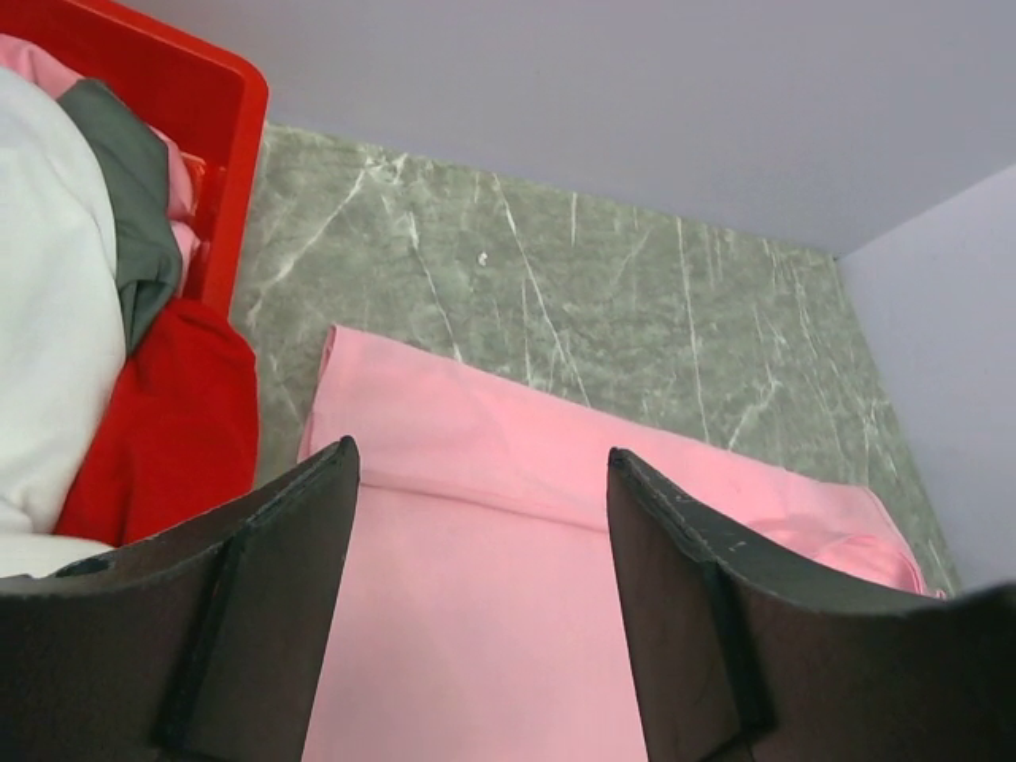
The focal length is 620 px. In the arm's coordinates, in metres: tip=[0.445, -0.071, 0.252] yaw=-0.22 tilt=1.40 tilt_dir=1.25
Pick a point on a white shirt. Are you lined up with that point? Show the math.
White shirt: at (48, 318)
Going straight down, the gripper lands at: (262, 594)
Gap right in the picture ≈ -0.118 m
Gap up in the picture ≈ 0.081 m
Picture right, in the arm's axes = (cos(yaw), sin(yaw)) = (cos(-0.22), sin(-0.22)) = (0.976, -0.218)
Picture up, in the arm's axes = (-sin(yaw), cos(yaw)) = (0.218, 0.976)
Move = gap right × picture right + gap up × picture up = -0.118 × (0.976, -0.218) + 0.081 × (0.218, 0.976) = (-0.098, 0.105) m
Target = tip + move = (0.445, -0.071) + (-0.098, 0.105) = (0.347, 0.034) m
Distance to move = √((-0.098)² + 0.105²) = 0.144 m
Lined up (within 0.02 m)? 0.144 ≥ 0.02, so no
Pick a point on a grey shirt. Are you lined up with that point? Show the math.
Grey shirt: at (140, 208)
Going straight down, the gripper lands at: (262, 594)
Gap right in the picture ≈ -0.103 m
Gap up in the picture ≈ 0.148 m
Picture right, in the arm's axes = (cos(yaw), sin(yaw)) = (cos(-0.22), sin(-0.22)) = (0.976, -0.218)
Picture up, in the arm's axes = (-sin(yaw), cos(yaw)) = (0.218, 0.976)
Move = gap right × picture right + gap up × picture up = -0.103 × (0.976, -0.218) + 0.148 × (0.218, 0.976) = (-0.068, 0.167) m
Target = tip + move = (0.445, -0.071) + (-0.068, 0.167) = (0.377, 0.096) m
Distance to move = √((-0.068)² + 0.167²) = 0.180 m
Lined up (within 0.02 m)? 0.180 ≥ 0.02, so no
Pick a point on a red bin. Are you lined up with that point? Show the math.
Red bin: at (177, 76)
Going straight down, the gripper lands at: (262, 594)
Gap right in the picture ≈ -0.111 m
Gap up in the picture ≈ 0.254 m
Picture right, in the arm's axes = (cos(yaw), sin(yaw)) = (cos(-0.22), sin(-0.22)) = (0.976, -0.218)
Picture up, in the arm's axes = (-sin(yaw), cos(yaw)) = (0.218, 0.976)
Move = gap right × picture right + gap up × picture up = -0.111 × (0.976, -0.218) + 0.254 × (0.218, 0.976) = (-0.053, 0.272) m
Target = tip + move = (0.445, -0.071) + (-0.053, 0.272) = (0.392, 0.201) m
Distance to move = √((-0.053)² + 0.272²) = 0.277 m
Lined up (within 0.02 m)? 0.277 ≥ 0.02, so no
